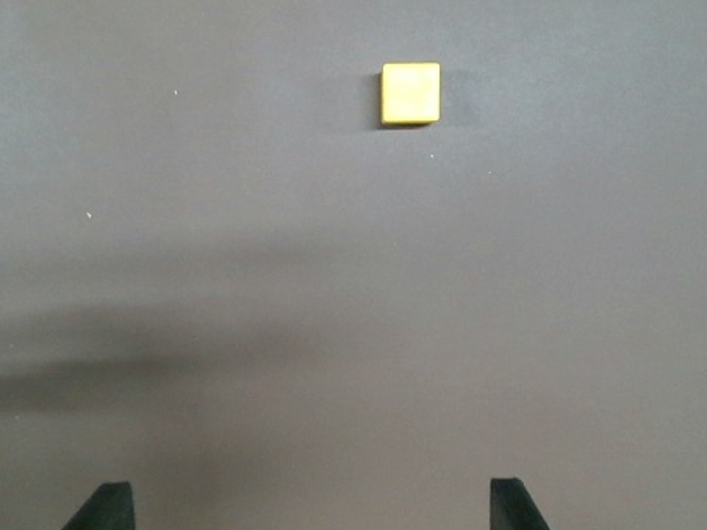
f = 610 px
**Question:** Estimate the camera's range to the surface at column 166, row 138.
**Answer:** 59.7 cm

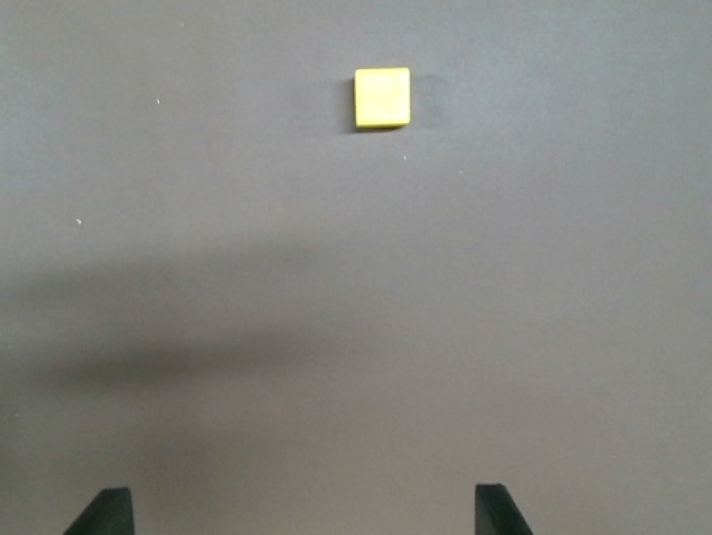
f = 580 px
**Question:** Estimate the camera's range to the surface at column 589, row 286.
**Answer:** 62.7 cm

